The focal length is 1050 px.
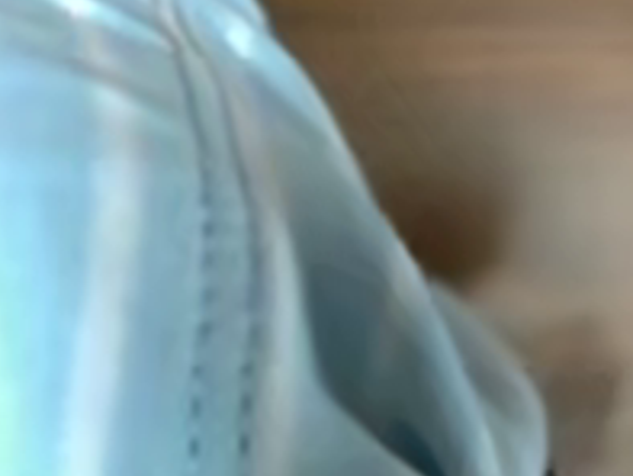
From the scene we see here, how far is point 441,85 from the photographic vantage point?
417 mm

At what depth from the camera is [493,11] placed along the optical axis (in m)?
0.423

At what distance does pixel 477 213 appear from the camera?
0.426 metres

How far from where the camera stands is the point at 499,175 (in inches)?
16.88

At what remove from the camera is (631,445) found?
461 mm

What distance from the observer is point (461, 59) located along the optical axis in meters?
0.420

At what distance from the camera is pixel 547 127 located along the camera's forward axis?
436 millimetres

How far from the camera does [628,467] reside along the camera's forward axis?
461 mm
